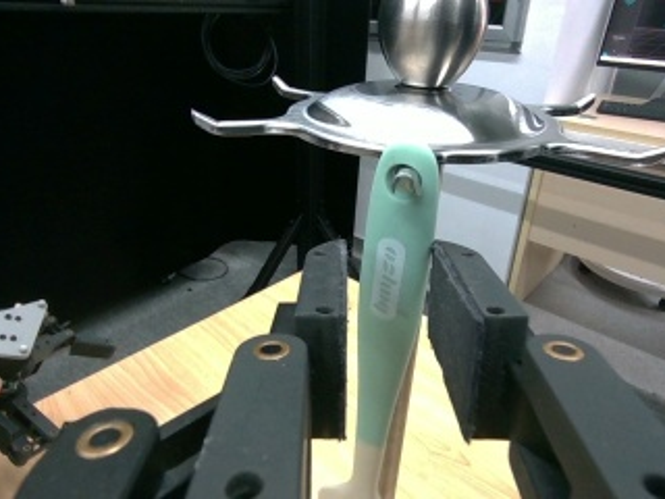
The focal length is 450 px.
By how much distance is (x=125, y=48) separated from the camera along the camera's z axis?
1.379m

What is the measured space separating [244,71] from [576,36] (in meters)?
1.083

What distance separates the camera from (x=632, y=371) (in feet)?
4.577

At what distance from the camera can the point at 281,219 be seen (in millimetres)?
2174

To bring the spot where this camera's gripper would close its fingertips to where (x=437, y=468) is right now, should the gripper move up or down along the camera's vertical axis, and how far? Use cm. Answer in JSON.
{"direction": "down", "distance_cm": 22.2}

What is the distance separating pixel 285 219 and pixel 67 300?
3.230 ft

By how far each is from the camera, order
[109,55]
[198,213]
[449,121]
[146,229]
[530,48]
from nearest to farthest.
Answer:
[449,121], [530,48], [109,55], [146,229], [198,213]

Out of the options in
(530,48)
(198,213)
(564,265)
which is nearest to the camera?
(530,48)

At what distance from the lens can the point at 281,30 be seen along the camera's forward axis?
1.600 m

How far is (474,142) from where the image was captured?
0.114m

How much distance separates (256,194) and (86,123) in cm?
77.0

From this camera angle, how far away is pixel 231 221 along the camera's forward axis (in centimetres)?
196.8

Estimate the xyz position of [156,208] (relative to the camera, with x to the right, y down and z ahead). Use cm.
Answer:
(-63.6, -14.7, 166.4)

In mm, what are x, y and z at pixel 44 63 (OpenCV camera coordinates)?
(-772, -500, 1235)

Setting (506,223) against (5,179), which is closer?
(5,179)

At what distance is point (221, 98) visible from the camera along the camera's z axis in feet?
5.598

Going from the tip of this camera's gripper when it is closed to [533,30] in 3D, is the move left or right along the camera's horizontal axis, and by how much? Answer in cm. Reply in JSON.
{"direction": "right", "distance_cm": 54.8}

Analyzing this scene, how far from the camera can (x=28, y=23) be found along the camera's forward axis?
117.7 cm

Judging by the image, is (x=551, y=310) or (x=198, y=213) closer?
(x=551, y=310)

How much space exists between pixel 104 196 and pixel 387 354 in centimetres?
157.2

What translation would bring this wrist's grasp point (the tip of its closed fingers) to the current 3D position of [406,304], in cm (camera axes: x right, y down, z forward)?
(0.7, 0.9, 1.2)

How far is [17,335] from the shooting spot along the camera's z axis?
14.85 inches

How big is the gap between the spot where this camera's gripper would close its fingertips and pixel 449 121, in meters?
0.045

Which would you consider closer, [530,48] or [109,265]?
[530,48]

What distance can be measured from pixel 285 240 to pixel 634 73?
150.9 centimetres

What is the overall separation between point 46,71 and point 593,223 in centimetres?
162.5

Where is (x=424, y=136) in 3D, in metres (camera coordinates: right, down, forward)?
(0.024, -0.029, 0.116)
